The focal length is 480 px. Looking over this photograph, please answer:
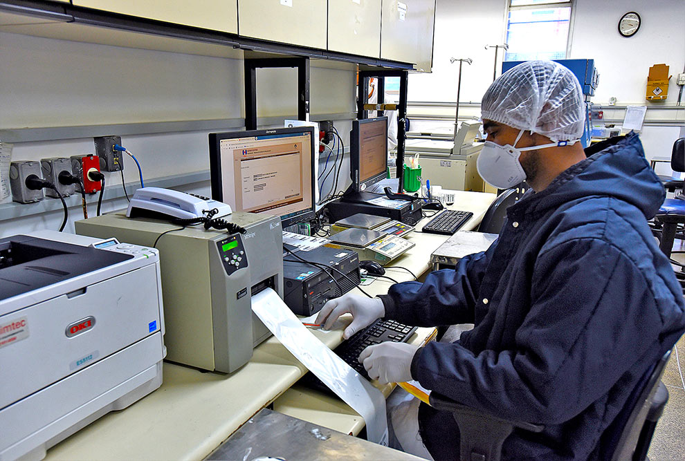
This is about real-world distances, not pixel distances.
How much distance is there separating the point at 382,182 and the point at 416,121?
12.3ft

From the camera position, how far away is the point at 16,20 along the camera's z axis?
1049 millimetres

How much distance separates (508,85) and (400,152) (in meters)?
1.83

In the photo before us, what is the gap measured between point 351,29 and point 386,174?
3.30ft

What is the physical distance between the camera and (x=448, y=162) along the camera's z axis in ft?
11.5

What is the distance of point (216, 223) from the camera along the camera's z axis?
1105 mm

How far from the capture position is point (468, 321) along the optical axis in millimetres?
1403

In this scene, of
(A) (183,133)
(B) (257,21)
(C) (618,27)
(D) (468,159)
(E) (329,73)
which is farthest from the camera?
(C) (618,27)

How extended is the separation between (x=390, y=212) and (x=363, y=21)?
839mm

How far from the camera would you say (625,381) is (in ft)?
3.02

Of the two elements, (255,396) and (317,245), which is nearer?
(255,396)

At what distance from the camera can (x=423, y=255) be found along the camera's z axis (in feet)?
6.49

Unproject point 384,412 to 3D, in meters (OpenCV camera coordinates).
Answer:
(0.10, 0.44, 1.16)

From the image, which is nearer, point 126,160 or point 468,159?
point 126,160

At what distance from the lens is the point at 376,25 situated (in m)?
2.16

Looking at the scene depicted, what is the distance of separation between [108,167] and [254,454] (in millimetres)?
1018

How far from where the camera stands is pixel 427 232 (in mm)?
2299

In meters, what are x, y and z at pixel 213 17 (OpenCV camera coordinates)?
(-0.34, -0.57, 1.29)

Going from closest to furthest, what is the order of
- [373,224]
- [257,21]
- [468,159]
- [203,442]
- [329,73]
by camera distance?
1. [203,442]
2. [257,21]
3. [373,224]
4. [329,73]
5. [468,159]

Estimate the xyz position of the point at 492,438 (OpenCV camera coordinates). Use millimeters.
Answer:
(313, 434, 1007)

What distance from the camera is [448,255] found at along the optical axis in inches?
72.4

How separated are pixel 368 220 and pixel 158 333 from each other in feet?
4.13

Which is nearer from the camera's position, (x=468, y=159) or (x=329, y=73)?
(x=329, y=73)
